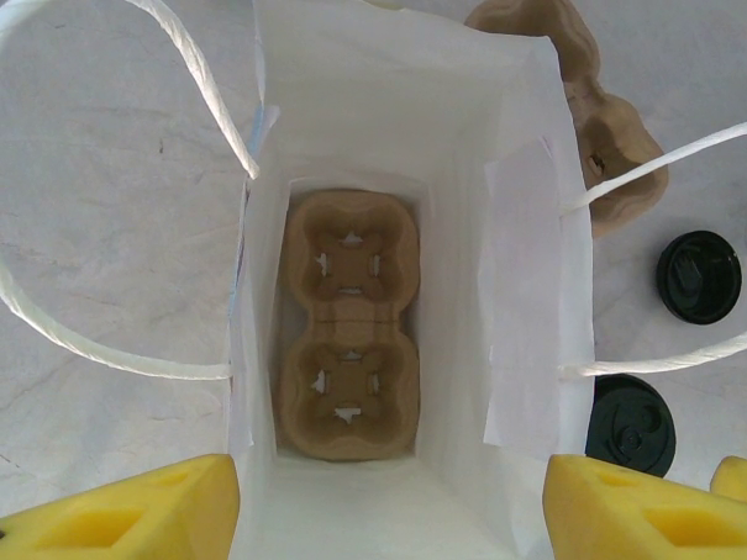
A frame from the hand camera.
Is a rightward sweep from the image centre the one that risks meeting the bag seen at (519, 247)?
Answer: yes
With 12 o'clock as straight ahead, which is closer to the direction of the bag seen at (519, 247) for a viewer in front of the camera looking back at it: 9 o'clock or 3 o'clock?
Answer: 9 o'clock
